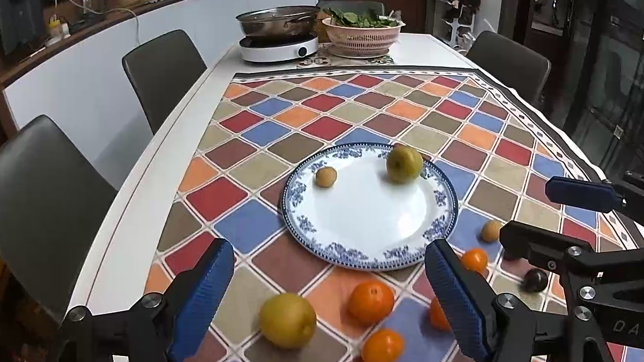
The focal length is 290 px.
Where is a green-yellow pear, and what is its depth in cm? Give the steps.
Location: (404, 165)
Opposite edges: (404, 145), (404, 184)
Size in pixels = 184 - 145 = 39 px
Real size ≈ 5.0 cm
Depth = focal length × real size / size in pixels = 290 × 5.0 / 39 = 37.2 cm
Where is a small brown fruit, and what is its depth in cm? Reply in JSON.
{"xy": [326, 177], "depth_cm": 37.0}
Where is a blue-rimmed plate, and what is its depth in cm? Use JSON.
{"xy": [366, 218], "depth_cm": 33.5}
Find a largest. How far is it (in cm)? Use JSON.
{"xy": [370, 301], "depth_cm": 22.4}
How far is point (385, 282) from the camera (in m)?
0.270
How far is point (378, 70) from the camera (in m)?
0.745
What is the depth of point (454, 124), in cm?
51.2
